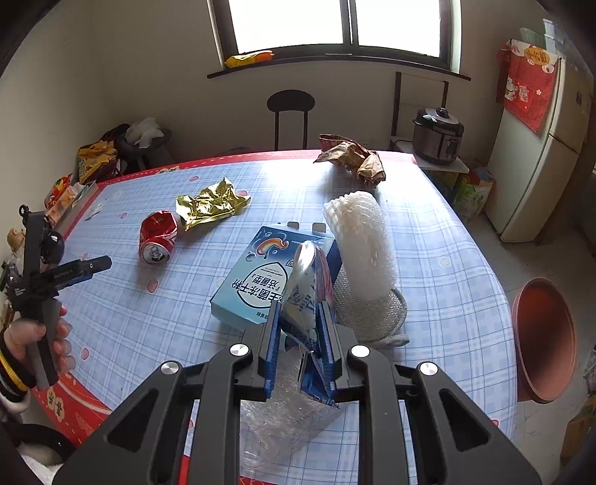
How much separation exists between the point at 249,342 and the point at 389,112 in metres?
1.49

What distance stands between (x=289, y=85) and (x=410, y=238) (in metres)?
1.14

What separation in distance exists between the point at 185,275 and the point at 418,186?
1.559 ft

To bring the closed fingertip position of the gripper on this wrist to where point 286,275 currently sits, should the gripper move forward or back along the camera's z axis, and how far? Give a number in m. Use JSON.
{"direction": "forward", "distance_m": 0.136}

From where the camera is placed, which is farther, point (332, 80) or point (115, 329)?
point (332, 80)

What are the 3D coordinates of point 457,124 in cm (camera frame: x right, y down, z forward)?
(81.3, -62.4, 81.4)

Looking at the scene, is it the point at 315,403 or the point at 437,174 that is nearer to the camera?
the point at 315,403

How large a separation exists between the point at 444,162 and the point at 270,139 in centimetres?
102.1

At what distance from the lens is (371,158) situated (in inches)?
15.36

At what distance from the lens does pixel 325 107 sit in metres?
1.14

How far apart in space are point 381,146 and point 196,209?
4.378 feet

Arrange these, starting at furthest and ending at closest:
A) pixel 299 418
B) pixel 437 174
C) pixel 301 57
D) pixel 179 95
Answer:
pixel 437 174, pixel 179 95, pixel 301 57, pixel 299 418

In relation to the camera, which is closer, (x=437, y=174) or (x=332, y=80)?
(x=332, y=80)

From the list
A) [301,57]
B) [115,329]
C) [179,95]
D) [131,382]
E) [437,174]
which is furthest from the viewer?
[437,174]

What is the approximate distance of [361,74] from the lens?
0.97m

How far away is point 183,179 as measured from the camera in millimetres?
550

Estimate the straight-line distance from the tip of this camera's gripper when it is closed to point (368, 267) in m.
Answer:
0.12

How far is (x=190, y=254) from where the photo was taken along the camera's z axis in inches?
14.72

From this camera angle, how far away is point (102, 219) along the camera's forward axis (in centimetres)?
50.8

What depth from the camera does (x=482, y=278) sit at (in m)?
0.24

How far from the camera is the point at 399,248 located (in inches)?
13.05

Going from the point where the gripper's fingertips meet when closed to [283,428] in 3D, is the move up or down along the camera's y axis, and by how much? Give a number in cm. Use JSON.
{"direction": "down", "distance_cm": 14.5}

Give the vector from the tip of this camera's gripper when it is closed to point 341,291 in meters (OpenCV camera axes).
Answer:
(0.053, 0.015, 0.138)

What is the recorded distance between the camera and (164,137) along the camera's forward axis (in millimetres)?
1032

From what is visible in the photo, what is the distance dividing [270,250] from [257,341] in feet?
0.71

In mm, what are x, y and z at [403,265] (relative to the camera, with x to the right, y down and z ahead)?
(158, 25, 311)

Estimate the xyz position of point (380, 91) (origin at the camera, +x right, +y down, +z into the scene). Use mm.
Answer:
(485, -906, 1042)
